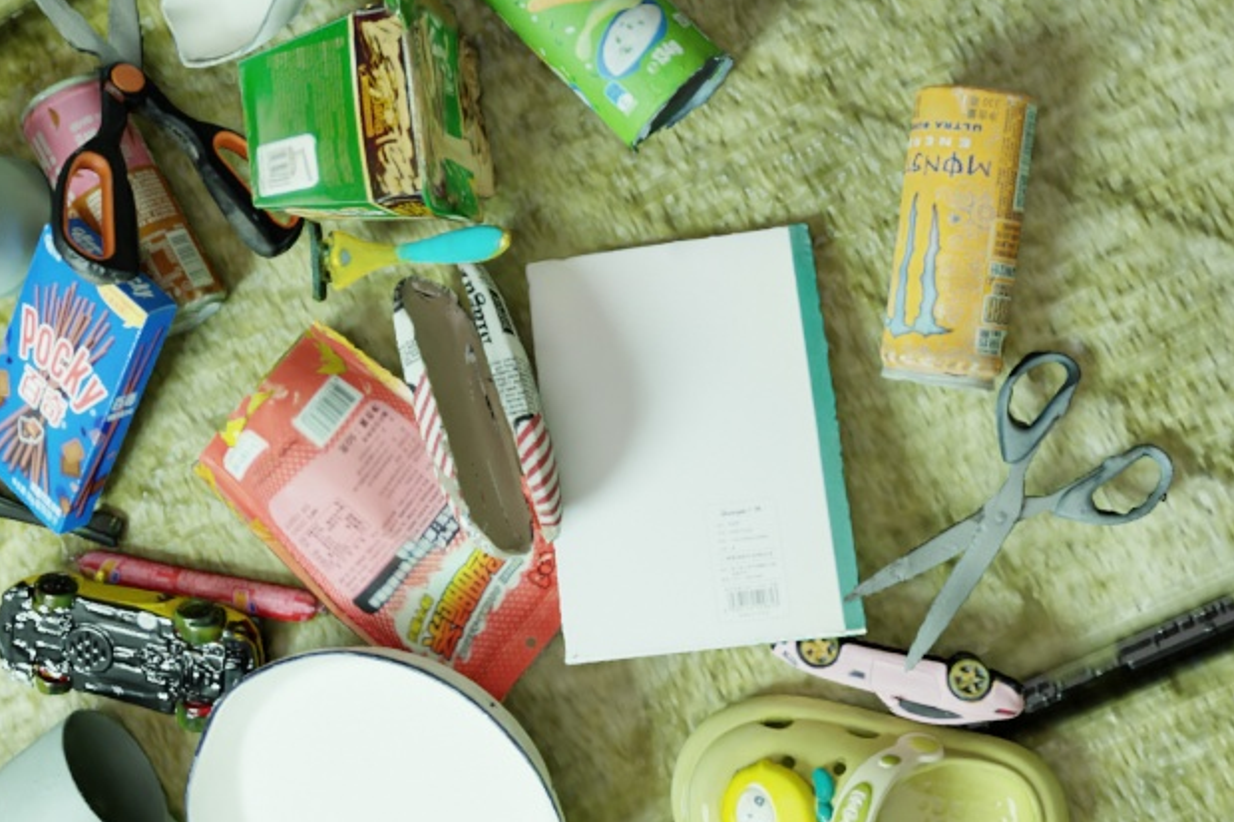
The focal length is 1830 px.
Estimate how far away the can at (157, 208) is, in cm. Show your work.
Opposite edges: (42, 91), (218, 309)
Physical size: about 15.5 cm
Size in the image = sqrt((218 - 42)^2 + (309 - 91)^2) = 280 px
Distance = focal length * physical size / size in the image = 1830 * 15.5 / 280 = 101.3 cm
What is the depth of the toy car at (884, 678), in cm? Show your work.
Opposite edges: (774, 656), (1022, 692)
Physical size: about 12.3 cm
Size in the image = sqrt((1022 - 774)^2 + (692 - 656)^2) = 251 px
Distance = focal length * physical size / size in the image = 1830 * 12.3 / 251 = 89.7 cm
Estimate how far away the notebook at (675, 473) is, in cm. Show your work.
Opposite edges: (669, 242), (716, 648)
Physical size: about 20.7 cm
Size in the image = sqrt((716 - 669)^2 + (648 - 242)^2) = 409 px
Distance = focal length * physical size / size in the image = 1830 * 20.7 / 409 = 92.6 cm
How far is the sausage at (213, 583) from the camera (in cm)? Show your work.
Opposite edges: (77, 564), (321, 610)
Physical size: about 13.8 cm
Size in the image = sqrt((321 - 77)^2 + (610 - 564)^2) = 248 px
Distance = focal length * physical size / size in the image = 1830 * 13.8 / 248 = 101.8 cm
